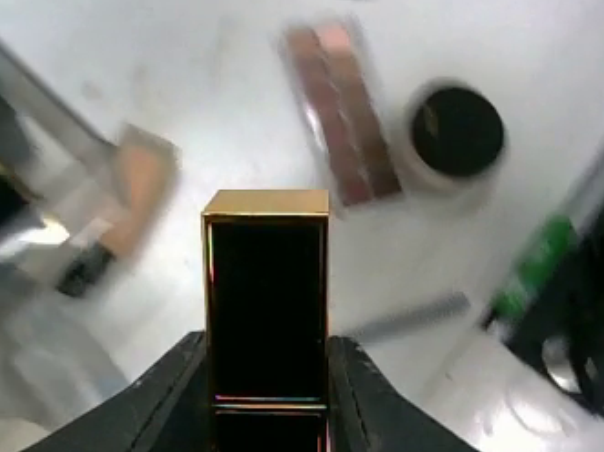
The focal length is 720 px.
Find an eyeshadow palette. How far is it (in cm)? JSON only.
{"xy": [340, 113], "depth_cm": 45.6}
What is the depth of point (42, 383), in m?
0.39
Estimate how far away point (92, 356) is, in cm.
39.6
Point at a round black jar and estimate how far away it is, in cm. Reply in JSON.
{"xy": [457, 132], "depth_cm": 44.1}
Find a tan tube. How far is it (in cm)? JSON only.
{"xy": [128, 199], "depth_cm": 39.5}
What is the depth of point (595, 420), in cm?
42.1
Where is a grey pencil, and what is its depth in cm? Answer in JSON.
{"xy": [407, 318], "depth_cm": 42.6}
